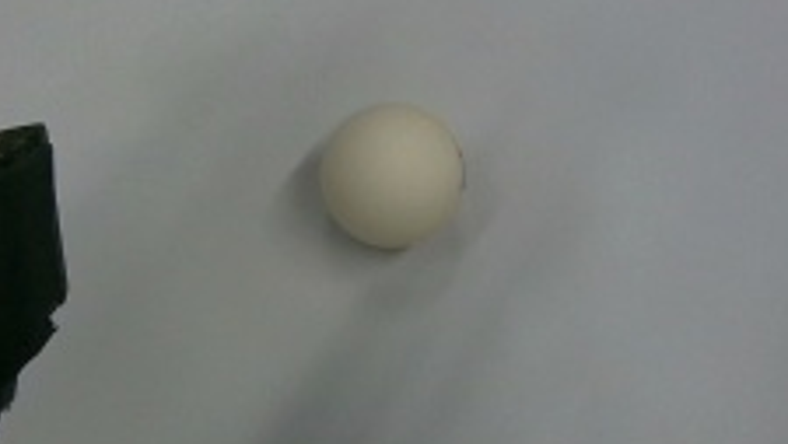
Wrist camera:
Q1. Would the white ping-pong ball make it through a 7.3 centimetres-wide passage?
A1. Yes

Q2. What's the distance from my viewpoint to the white ping-pong ball? A rough figure will do.
A2. About 20 centimetres

